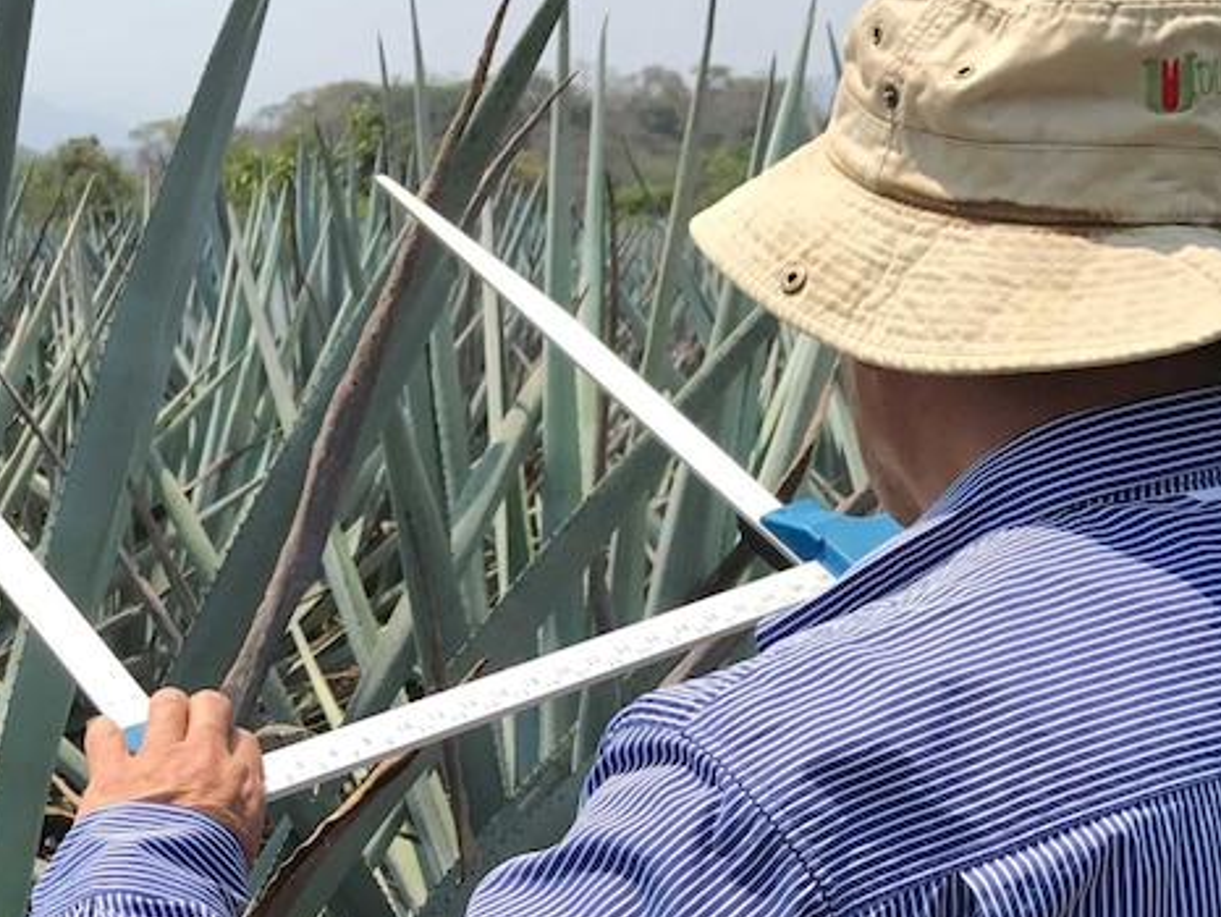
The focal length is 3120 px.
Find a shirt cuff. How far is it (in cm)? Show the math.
Location: (145, 860)
Edge pixels: (40, 873), (242, 855)
Apparent size = √((242 - 40)² + (873 - 855)²) = 203 px
True size ≈ 10.1 cm
Distance = focal length · true size / apparent size = 3120 · 10.1 / 203 = 155.2 cm
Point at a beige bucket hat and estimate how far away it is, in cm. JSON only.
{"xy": [1044, 155], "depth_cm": 151.1}
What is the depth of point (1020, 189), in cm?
151.8
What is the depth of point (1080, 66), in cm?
148.7
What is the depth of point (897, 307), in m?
1.535
